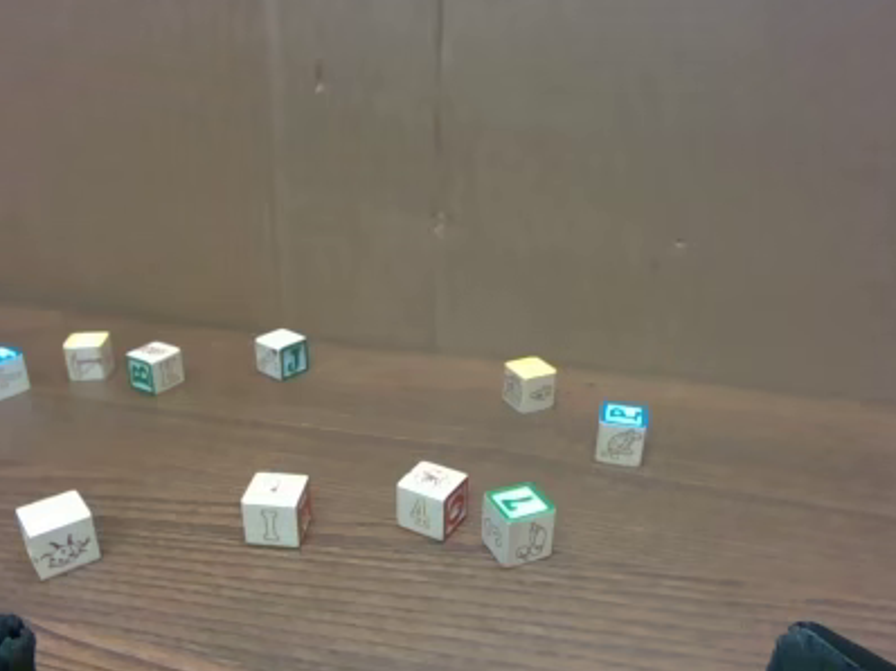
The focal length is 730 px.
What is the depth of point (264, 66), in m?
0.60
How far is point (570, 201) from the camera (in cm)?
57.7
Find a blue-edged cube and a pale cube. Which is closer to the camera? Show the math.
Blue-edged cube: pixel (620, 415), depth ~ 48.0 cm
Pale cube: pixel (55, 519), depth ~ 37.5 cm
Compare the depths: 37.5 < 48.0
Answer: pale cube
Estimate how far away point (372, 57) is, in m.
0.57
